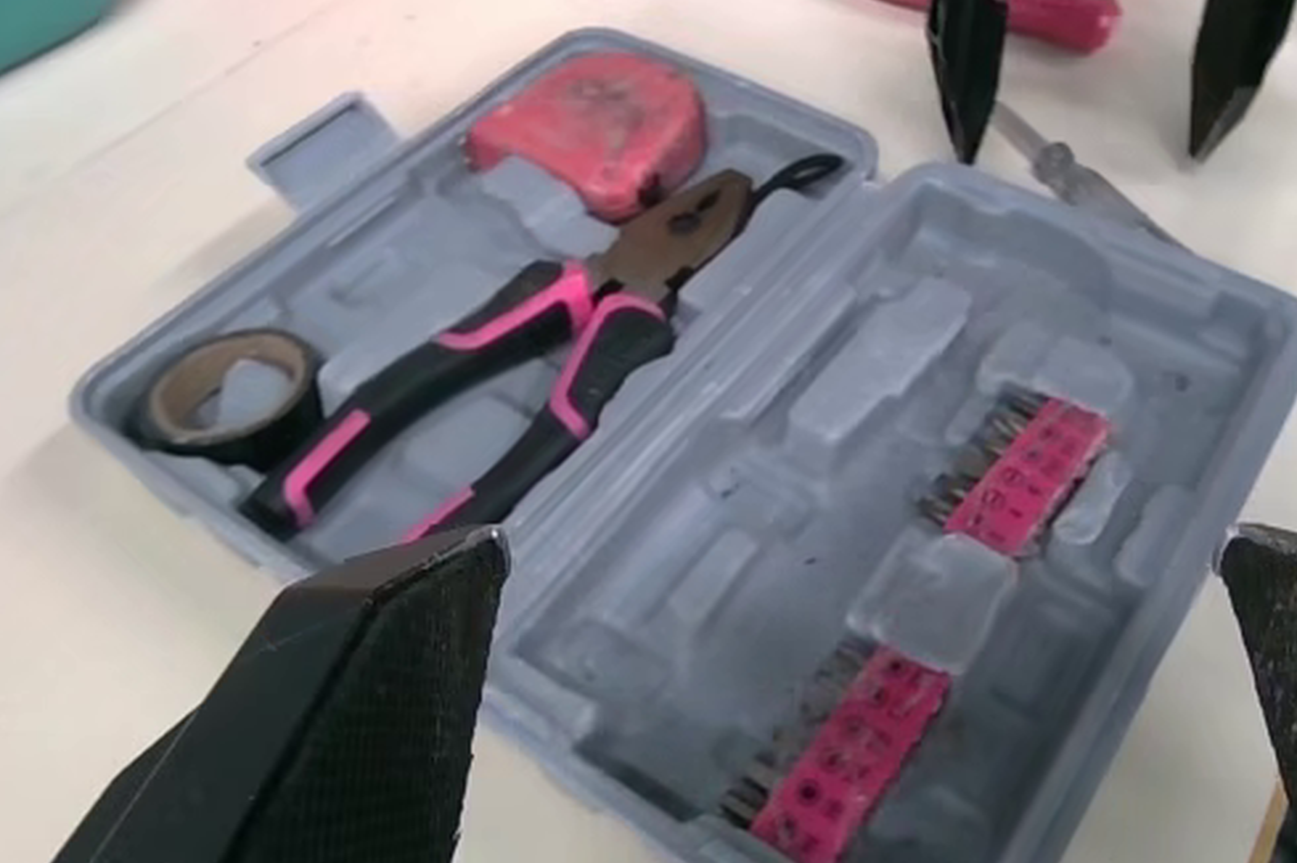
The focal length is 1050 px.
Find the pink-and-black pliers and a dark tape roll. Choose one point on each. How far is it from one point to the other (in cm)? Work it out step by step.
Pink-and-black pliers: at (604, 303), depth ≈ 27.4 cm
Dark tape roll: at (165, 416), depth ≈ 25.9 cm
Offset across the image ≈ 11.2 cm
Depth offset = 27.4 − 25.9 = 1.5 cm
Distance = √(offset across the image² + depth offset²) = √(11.2² + 1.5²) = 11.3 cm
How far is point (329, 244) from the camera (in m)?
0.297
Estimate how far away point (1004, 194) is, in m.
0.296
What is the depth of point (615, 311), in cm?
27.2
